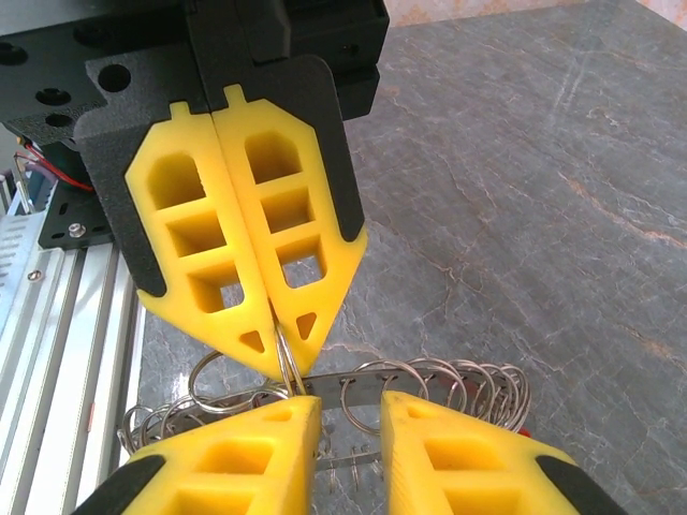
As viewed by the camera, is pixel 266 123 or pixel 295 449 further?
pixel 266 123

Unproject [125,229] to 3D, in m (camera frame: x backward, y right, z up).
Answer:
(-0.086, -0.046, 0.005)

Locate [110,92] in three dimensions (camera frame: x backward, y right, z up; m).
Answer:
(-0.085, -0.048, 0.033)

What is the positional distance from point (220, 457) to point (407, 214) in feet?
1.068

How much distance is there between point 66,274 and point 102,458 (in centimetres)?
16.7

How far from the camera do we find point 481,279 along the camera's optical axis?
0.332m

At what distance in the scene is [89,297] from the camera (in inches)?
13.29

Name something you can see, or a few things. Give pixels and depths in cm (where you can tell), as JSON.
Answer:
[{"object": "keyring", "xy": [420, 385]}, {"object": "table", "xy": [558, 193], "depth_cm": 38.9}]

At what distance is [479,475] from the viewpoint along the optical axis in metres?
0.059

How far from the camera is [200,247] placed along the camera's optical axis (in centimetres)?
10.0

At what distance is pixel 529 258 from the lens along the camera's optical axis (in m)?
0.343

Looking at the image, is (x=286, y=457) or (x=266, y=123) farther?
(x=266, y=123)

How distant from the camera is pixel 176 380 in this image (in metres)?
0.290

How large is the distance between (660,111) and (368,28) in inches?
19.60

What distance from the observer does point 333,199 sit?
0.305 ft

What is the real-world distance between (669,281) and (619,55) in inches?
14.75

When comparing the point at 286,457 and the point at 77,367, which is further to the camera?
the point at 77,367

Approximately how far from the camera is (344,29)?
0.116 m
